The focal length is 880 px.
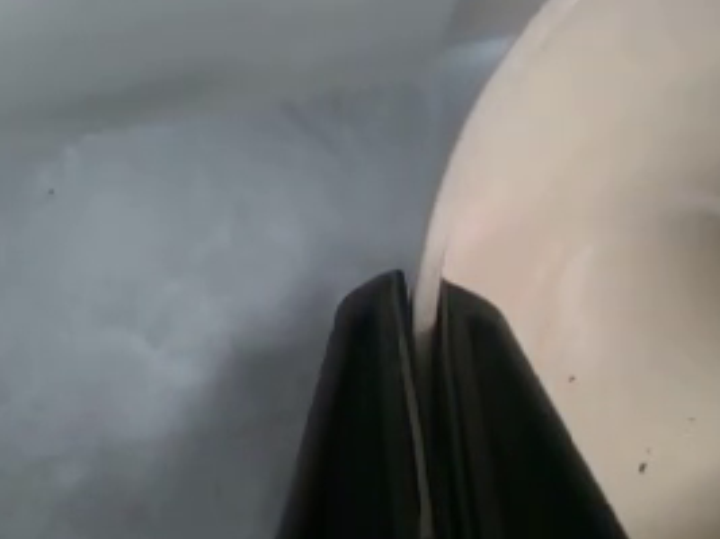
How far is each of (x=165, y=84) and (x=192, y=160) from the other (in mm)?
162

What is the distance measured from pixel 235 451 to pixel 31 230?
230 mm

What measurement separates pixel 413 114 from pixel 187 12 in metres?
0.29

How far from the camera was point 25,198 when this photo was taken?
671mm

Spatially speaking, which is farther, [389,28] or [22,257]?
[22,257]

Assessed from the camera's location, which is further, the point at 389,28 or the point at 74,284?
the point at 74,284

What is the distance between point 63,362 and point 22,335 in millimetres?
37

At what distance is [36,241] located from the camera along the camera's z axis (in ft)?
2.20

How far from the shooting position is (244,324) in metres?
0.68

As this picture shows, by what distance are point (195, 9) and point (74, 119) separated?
169mm

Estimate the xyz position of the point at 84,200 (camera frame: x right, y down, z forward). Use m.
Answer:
(-0.210, -0.051, 0.675)

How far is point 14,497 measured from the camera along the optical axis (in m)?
0.66

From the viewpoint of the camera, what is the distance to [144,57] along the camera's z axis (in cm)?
47.5

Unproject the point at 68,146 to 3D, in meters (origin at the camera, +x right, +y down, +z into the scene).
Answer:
(-0.222, -0.092, 0.676)

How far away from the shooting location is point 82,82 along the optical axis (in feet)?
1.60

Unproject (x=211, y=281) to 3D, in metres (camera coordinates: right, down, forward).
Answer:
(-0.115, 0.011, 0.681)

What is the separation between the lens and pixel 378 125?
0.69m

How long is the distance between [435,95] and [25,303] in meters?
0.35

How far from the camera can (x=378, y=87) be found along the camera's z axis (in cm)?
69.3

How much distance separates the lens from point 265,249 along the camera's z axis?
2.246 ft
